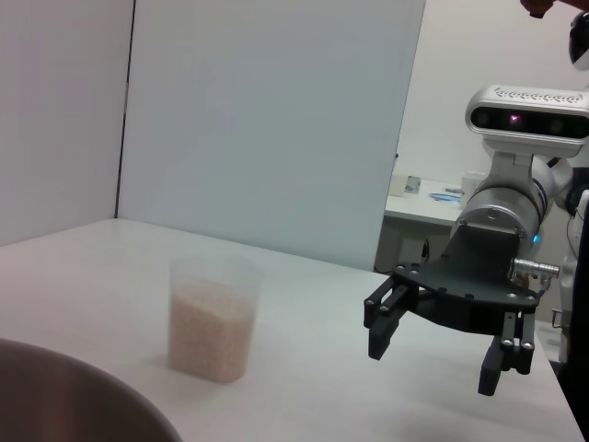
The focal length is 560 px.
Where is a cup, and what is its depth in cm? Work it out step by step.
Pixel: (213, 292)
Endpoints: (169, 317), (254, 320)
Span in pixels = √((254 − 169)² + (320 − 317)²) = 85 px
Physical span ≈ 6.3 cm
Depth = focal length × physical span ÷ span in pixels = 560 × 6.3 ÷ 85 = 41.5 cm
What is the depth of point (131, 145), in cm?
83.2
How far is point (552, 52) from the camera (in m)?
2.009
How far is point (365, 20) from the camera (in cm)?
71.7
